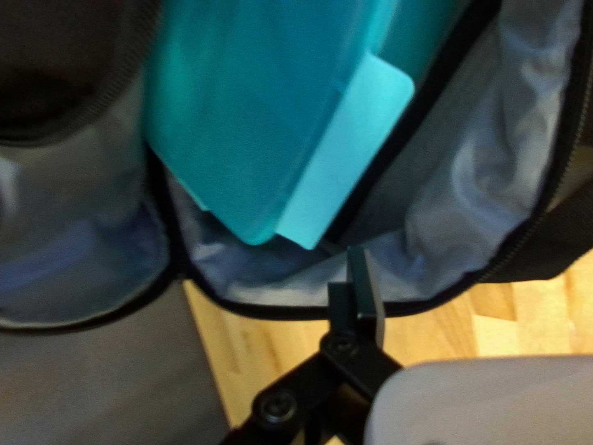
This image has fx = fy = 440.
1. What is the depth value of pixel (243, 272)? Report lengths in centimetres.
24.5 cm.
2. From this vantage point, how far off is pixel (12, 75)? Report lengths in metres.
0.147 m.
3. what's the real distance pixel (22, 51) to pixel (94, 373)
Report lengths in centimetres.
56.6 cm.
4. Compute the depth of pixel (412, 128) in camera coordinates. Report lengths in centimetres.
22.6 cm.
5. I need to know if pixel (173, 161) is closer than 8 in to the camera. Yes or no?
No.
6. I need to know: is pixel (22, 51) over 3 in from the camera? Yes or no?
Yes.
